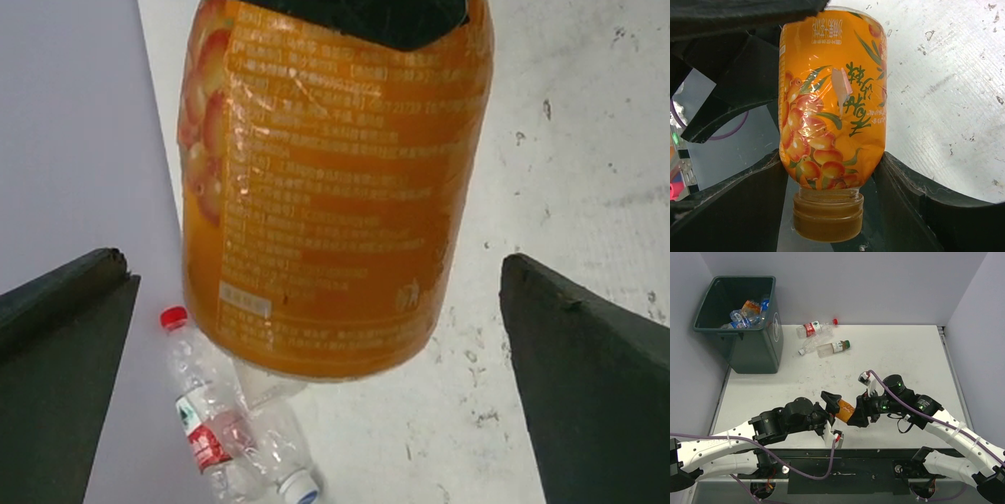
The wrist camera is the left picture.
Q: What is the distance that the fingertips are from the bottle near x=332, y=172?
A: It measures 1.7 in.
